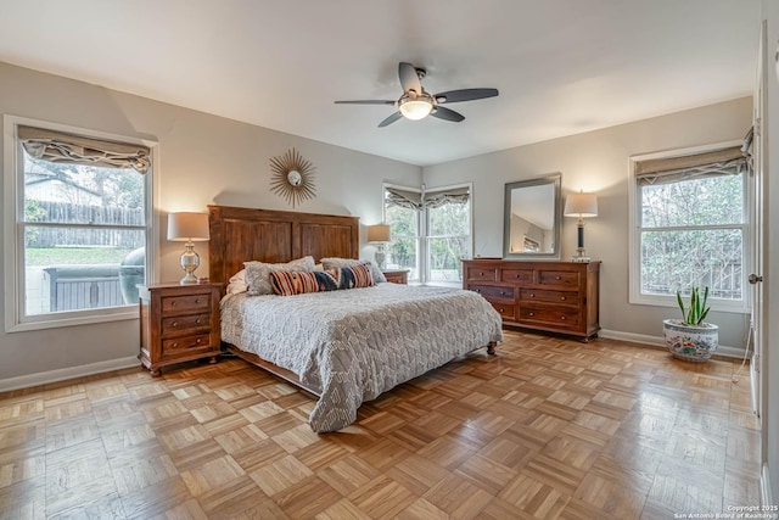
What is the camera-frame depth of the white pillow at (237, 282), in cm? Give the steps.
Opposite edges: (241, 269), (241, 293)
Actual size across the view ≈ 25.3 cm
Apparent size = 293 - 269 = 24 px
Focal length ≈ 350 px
Depth = focal length * actual size / apparent size = 350 * 25.3 / 24 = 369.0 cm
